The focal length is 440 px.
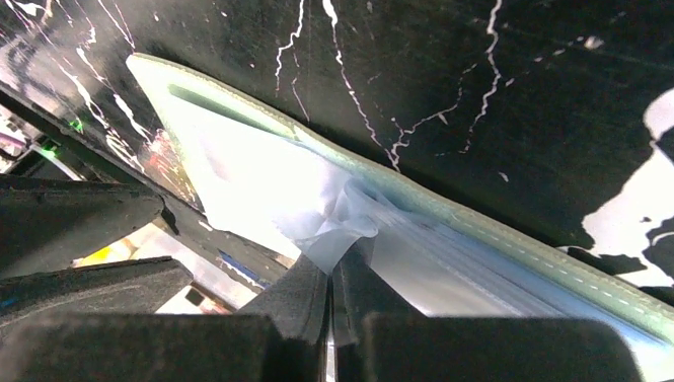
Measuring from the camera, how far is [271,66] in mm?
98

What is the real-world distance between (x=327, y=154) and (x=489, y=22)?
5.6 cm

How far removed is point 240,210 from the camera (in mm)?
177

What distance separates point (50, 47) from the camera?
0.18m

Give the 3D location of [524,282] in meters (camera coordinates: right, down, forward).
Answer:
(0.042, 0.021, 0.099)

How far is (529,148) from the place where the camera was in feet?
0.24

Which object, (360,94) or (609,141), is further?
(360,94)

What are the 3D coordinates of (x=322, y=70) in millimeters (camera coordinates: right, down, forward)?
(-3, -24, 89)

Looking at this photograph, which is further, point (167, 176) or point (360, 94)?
point (167, 176)

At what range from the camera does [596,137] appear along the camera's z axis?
6.4 centimetres

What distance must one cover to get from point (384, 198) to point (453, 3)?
0.06 metres

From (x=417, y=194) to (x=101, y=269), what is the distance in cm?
9.0

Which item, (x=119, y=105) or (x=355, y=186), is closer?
(x=355, y=186)

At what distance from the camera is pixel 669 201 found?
66 millimetres

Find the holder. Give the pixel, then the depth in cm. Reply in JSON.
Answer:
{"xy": [514, 244], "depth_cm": 9.3}

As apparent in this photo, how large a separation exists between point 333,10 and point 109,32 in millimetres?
92

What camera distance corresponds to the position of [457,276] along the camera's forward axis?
0.354ft

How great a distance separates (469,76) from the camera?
2.71 inches
